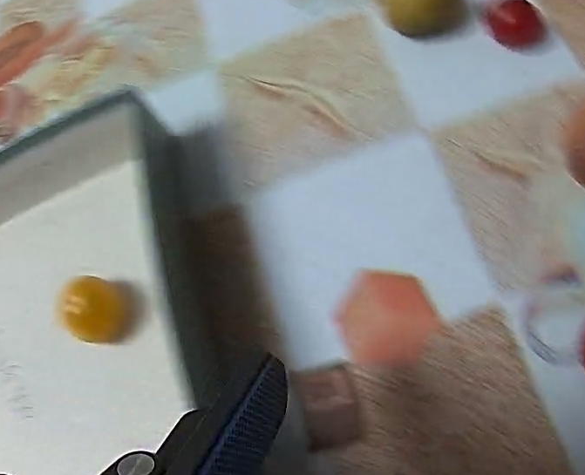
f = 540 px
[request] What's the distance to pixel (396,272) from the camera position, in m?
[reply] 0.165
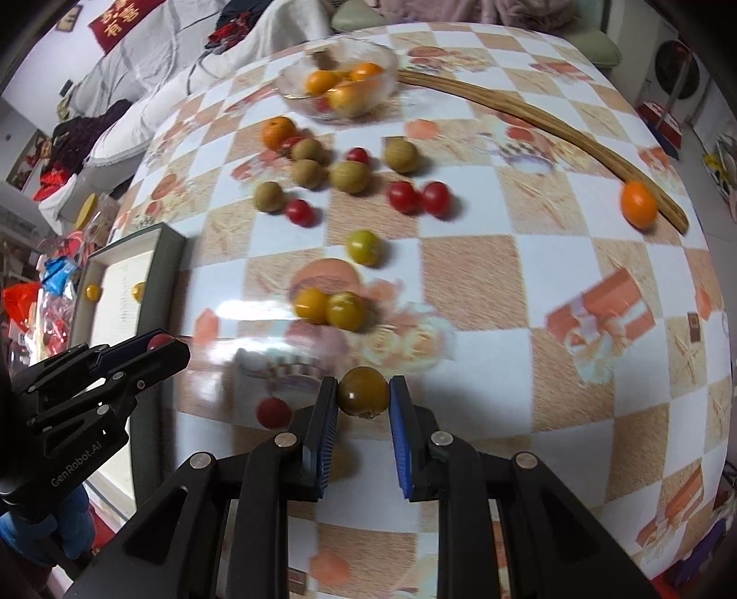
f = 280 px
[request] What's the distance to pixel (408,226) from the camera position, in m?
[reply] 0.184
